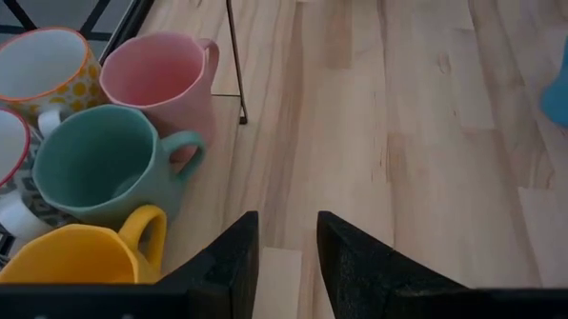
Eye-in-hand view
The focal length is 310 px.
Holding the pink mug at (153, 81) in place, does the gripper have to shift left to align with it horizontally?
Options: Yes | No
Yes
To line up with the orange mug at (83, 257), should the gripper slide right or left?
Options: right | left
left
In the image, is the orange mug at (83, 257) up or down from the pink mug at (153, 81)?
Options: up | down
down
Say the robot moves its gripper 0.082 m forward in the direction it's pointing. Would the fingertips end up short of where they'd be level with the pink mug at (153, 81)?
Options: Yes | No
Yes
